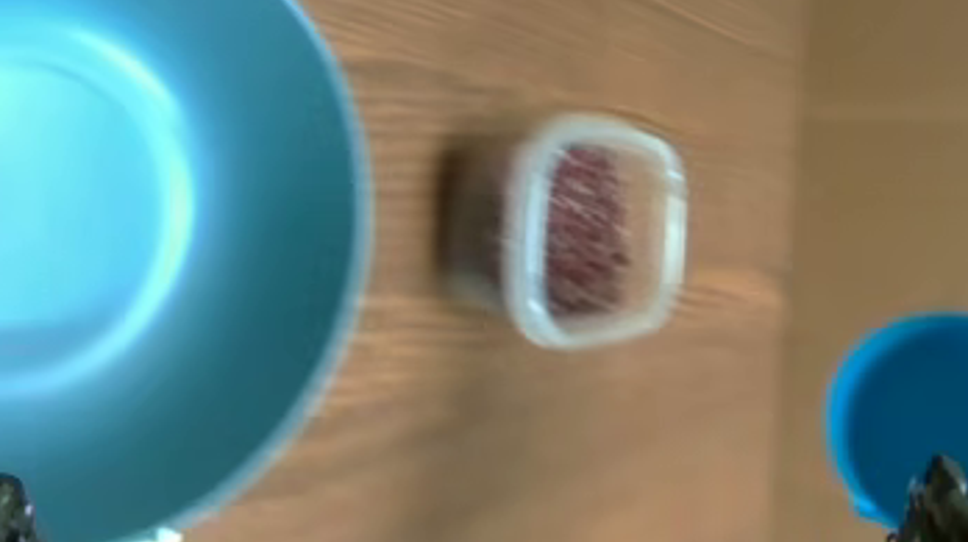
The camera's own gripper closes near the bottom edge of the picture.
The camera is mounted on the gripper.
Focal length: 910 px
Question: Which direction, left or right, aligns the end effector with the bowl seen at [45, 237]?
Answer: left

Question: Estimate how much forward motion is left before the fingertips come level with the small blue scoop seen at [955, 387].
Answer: 21.6 cm

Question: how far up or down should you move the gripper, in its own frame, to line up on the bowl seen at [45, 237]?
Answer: down: 6.2 cm

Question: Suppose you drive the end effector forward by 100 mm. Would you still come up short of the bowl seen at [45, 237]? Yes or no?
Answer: yes

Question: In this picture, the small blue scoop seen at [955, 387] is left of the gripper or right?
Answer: right

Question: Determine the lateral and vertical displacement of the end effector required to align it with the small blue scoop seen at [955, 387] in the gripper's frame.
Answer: right: 18.5 cm, down: 14.7 cm

